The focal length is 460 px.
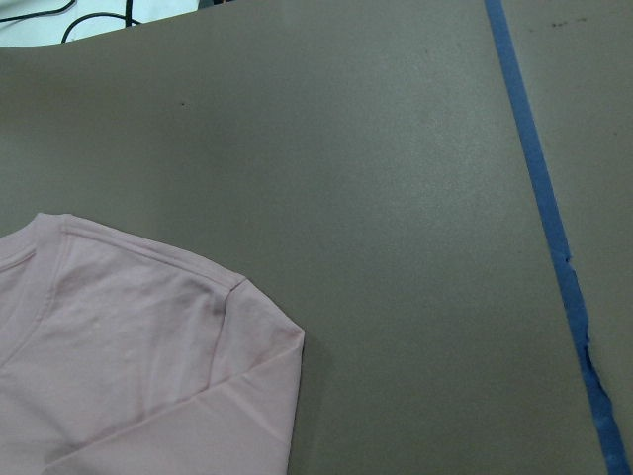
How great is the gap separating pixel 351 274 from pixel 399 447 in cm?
9.4

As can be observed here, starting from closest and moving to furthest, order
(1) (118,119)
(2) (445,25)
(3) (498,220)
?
(3) (498,220) → (2) (445,25) → (1) (118,119)

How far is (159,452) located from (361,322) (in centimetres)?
13.1

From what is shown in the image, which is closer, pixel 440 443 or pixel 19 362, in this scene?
pixel 440 443

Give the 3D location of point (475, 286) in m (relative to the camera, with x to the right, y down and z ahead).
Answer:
(0.086, 0.028, 0.250)

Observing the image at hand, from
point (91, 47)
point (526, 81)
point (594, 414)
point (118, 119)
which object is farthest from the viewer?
point (91, 47)

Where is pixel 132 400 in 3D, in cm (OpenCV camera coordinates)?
(-10.7, 9.4, 26.2)

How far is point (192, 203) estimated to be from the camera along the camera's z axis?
0.969 ft

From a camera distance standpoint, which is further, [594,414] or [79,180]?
[79,180]

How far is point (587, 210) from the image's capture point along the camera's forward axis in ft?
0.82

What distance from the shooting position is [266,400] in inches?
9.71

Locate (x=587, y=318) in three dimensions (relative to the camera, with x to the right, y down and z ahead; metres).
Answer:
(0.139, 0.042, 0.235)

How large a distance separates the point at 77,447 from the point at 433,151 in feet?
0.89

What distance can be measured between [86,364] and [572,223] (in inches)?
11.47

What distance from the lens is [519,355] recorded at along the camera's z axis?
0.24 m

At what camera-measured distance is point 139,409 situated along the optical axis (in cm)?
26.0

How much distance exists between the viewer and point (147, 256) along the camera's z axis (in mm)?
287

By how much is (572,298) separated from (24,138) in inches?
14.82

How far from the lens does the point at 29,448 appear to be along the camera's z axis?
265 mm

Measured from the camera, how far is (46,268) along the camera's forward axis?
297 millimetres

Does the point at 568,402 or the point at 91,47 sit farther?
the point at 91,47

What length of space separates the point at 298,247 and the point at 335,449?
0.368ft

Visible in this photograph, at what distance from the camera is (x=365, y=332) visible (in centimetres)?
25.3
